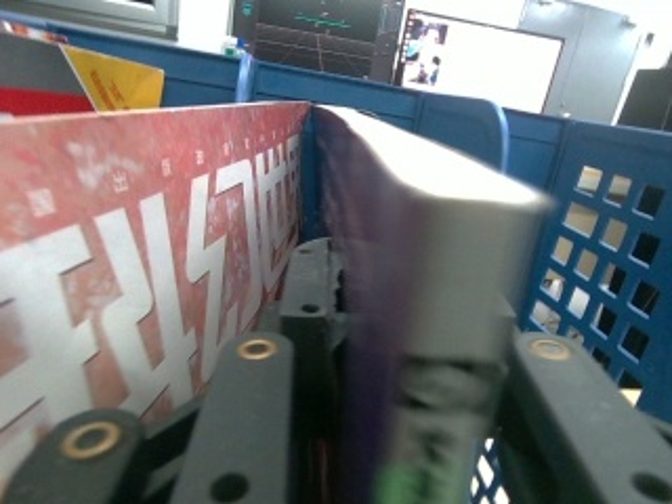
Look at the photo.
point x=498, y=160 depth estimate (inches) ... 5.9
point x=171, y=26 depth estimate (inches) ... 46.9
point x=540, y=108 depth estimate (inches) ... 70.4
point x=614, y=255 depth estimate (inches) ... 7.9
point x=234, y=68 depth estimate (inches) ... 7.9
point x=463, y=72 depth estimate (inches) ... 67.3
point x=490, y=32 depth value (inches) ... 65.8
